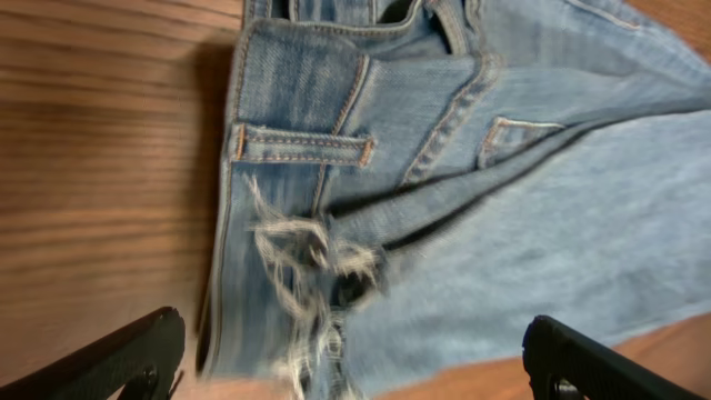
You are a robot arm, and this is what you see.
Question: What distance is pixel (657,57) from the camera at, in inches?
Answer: roughly 10.6 inches

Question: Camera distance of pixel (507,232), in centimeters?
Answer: roughly 23.2 centimeters

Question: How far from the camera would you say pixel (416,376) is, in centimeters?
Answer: roughly 22.5 centimeters

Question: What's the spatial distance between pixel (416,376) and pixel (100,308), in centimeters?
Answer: roughly 17.6 centimeters

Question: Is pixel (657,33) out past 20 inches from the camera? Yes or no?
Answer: no

